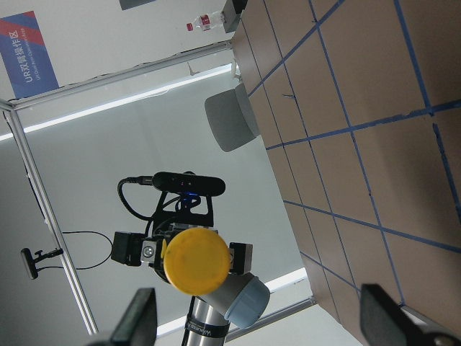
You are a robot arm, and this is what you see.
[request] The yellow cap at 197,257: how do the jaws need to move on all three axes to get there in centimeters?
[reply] left: 3.2cm, up: 0.3cm and forward: 3.8cm
